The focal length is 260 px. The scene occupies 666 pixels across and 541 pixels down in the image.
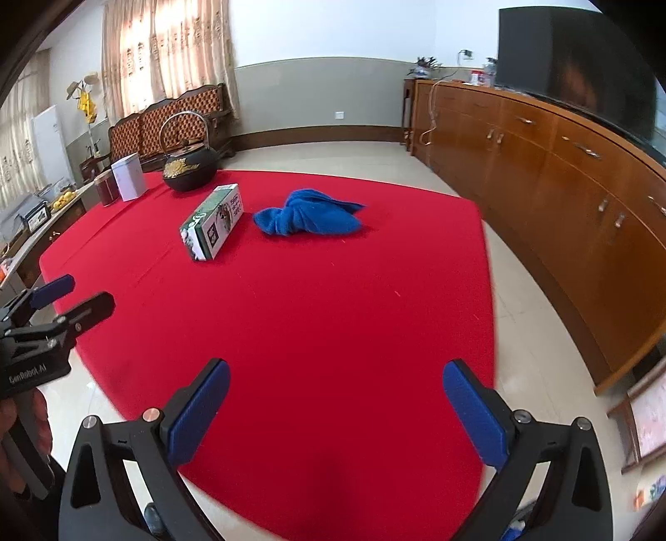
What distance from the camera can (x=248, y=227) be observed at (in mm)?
360

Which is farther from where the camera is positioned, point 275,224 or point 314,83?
point 314,83

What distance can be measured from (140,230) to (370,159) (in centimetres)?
201.2

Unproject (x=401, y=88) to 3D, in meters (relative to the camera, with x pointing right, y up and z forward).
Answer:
(0.682, 2.058, 2.001)

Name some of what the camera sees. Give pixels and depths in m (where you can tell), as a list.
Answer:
- TV [579,62]
- wooden cabinet [562,200]
- cloth [308,212]: 0.305 m
- box [212,229]: 0.302 m

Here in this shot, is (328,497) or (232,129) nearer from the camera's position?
(328,497)

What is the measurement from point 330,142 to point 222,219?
2.55 meters

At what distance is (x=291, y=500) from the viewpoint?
12.3cm

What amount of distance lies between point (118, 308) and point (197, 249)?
0.14 metres

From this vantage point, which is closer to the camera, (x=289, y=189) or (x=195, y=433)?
(x=195, y=433)

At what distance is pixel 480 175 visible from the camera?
3.925ft

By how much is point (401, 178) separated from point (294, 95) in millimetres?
1503

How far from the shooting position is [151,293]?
0.873 ft

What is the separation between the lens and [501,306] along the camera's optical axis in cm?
82.2

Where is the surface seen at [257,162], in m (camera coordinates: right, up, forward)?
(-0.714, 1.130, 2.048)

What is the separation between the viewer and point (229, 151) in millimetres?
2158

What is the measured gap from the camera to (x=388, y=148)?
2.27m

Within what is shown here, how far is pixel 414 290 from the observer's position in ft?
0.84
